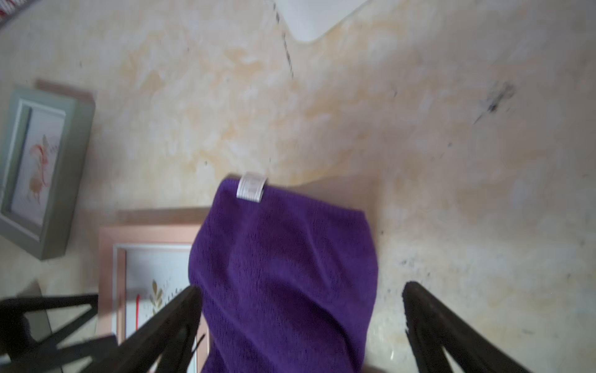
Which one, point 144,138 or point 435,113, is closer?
point 435,113

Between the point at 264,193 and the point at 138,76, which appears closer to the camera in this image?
the point at 264,193

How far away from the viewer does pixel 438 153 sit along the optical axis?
154mm

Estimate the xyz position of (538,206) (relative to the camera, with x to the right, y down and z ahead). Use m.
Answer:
(0.156, 0.013, 0.135)

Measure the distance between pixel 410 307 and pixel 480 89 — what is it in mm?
151

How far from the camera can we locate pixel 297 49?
0.19 m

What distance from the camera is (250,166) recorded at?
0.20 m

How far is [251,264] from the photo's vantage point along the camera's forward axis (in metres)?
0.15

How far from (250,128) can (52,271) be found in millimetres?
339

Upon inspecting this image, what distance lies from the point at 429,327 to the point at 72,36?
20.01 inches

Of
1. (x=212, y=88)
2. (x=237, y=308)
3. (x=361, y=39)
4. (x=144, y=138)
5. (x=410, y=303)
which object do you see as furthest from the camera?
(x=144, y=138)

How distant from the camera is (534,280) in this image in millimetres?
134

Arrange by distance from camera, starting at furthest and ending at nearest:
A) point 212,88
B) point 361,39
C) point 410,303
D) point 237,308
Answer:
1. point 212,88
2. point 361,39
3. point 237,308
4. point 410,303

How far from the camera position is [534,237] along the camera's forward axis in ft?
0.44

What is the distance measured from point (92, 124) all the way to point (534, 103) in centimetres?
45.4

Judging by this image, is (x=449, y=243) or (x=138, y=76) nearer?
(x=449, y=243)

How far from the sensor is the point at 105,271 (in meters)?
0.23

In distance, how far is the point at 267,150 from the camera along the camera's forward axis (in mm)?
196

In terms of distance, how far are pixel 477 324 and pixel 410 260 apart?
2.14 inches

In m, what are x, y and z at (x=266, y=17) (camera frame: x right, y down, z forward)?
(-0.031, -0.154, 0.206)

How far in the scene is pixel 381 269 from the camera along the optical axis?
0.16 m

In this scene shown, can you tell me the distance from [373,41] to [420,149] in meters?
0.09

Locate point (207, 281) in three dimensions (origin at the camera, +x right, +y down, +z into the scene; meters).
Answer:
(-0.068, 0.068, 0.156)
